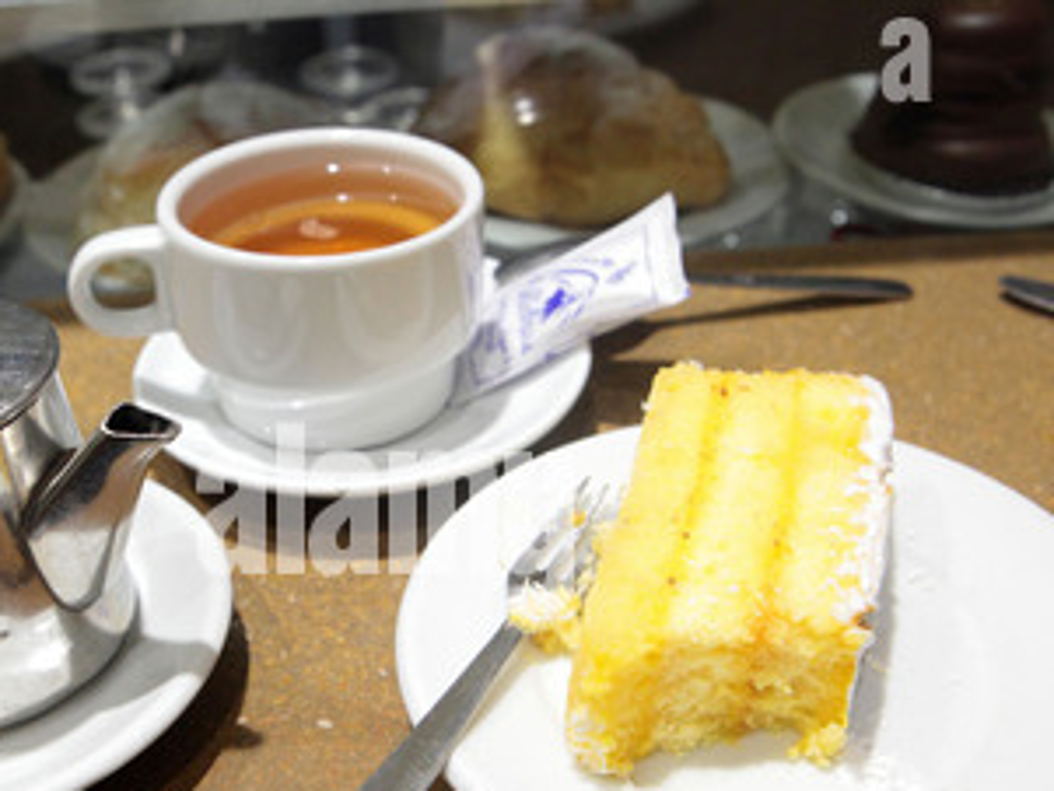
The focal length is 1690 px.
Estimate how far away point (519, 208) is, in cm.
69.8
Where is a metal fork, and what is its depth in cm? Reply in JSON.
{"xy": [425, 740], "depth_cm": 40.2}
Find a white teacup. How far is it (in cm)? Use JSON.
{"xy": [309, 306], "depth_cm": 48.4}
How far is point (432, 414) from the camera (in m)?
0.542
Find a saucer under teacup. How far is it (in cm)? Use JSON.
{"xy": [365, 467], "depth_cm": 51.8}
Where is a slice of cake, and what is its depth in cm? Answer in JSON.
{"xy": [737, 568], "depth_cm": 41.4}
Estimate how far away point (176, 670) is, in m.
0.433
